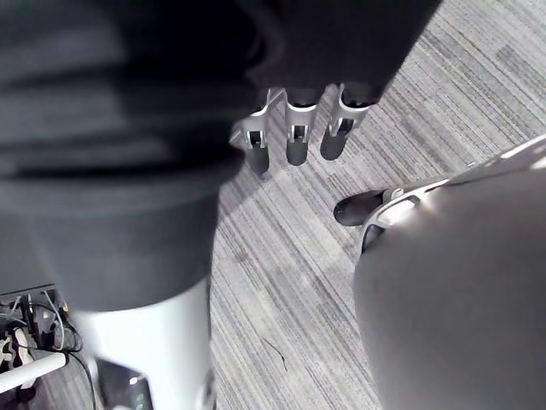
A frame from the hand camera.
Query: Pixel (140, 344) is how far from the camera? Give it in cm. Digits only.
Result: 6.6
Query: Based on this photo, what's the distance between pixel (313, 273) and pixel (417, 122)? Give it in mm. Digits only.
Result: 425
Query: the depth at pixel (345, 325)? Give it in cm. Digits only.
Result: 61.8
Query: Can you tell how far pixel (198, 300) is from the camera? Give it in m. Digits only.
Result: 0.077
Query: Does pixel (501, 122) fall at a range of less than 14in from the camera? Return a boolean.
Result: false
